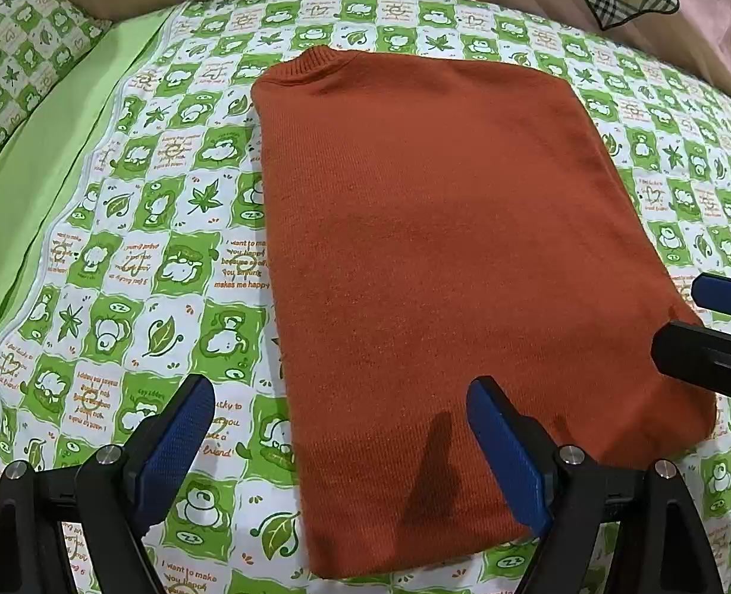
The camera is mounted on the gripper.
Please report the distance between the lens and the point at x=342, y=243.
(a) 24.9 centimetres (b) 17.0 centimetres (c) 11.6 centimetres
b

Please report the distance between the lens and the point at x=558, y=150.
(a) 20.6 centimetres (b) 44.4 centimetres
a

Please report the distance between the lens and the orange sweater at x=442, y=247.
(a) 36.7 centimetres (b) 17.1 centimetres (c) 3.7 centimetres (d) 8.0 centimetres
b

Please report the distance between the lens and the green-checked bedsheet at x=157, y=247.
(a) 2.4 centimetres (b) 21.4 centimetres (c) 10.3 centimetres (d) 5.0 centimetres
b

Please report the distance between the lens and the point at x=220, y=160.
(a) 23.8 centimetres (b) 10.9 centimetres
a

